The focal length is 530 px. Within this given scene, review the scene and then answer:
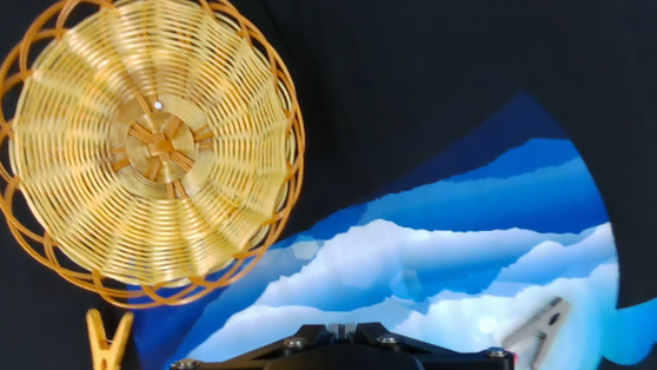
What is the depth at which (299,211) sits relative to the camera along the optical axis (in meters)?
0.40

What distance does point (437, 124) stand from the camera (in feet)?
1.28

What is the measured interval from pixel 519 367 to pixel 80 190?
1.138 feet

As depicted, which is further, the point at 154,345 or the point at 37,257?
the point at 154,345

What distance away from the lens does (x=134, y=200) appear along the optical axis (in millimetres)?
395

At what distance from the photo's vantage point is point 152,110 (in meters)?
0.40

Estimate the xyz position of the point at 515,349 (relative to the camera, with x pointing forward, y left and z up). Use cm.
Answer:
(38.7, -13.8, -12.1)

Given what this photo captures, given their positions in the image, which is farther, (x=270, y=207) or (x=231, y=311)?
(x=231, y=311)

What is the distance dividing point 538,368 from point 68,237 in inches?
13.79

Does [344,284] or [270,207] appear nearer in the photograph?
[270,207]

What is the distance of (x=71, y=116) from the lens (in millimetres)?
394

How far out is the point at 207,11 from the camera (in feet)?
1.19

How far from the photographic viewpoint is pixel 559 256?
38.6cm

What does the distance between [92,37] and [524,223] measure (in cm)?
33.5

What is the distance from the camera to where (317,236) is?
0.40m

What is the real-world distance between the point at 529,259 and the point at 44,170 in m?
0.36

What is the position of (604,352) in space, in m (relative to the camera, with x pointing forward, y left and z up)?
(0.385, -0.203, -0.124)

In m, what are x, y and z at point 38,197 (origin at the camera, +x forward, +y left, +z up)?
(0.383, 0.204, -0.009)

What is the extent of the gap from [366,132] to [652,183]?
21.1 centimetres

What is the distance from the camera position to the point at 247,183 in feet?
1.26

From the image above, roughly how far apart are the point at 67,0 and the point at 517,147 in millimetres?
326
